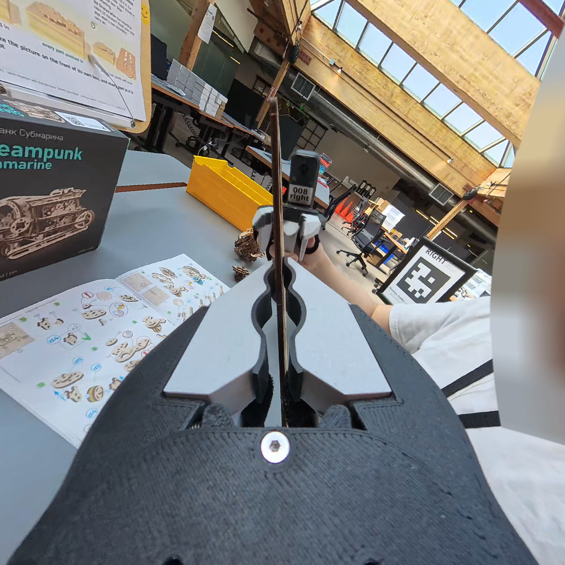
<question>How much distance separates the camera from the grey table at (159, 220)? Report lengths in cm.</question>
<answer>50 cm</answer>
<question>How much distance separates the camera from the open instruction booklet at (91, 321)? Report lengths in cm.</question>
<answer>26 cm</answer>
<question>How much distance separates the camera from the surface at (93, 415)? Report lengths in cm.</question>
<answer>21 cm</answer>
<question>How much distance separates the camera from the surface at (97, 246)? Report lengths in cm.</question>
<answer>35 cm</answer>
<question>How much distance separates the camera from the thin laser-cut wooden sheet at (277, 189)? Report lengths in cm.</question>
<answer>11 cm</answer>
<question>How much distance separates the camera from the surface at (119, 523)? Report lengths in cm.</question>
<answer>4 cm</answer>
